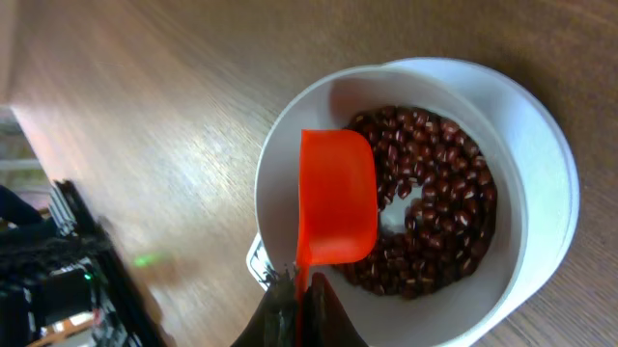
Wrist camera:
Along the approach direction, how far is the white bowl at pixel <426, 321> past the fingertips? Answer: roughly 0.9 inches
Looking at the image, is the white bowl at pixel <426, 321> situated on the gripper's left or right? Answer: right
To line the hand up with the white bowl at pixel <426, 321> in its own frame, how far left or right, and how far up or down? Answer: right: 2.0 inches, then down: 1.7 inches
